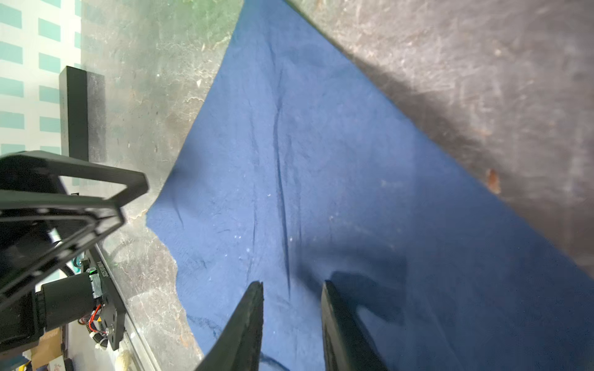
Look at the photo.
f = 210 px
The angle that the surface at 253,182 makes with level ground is 1 deg.
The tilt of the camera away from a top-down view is 35 deg.
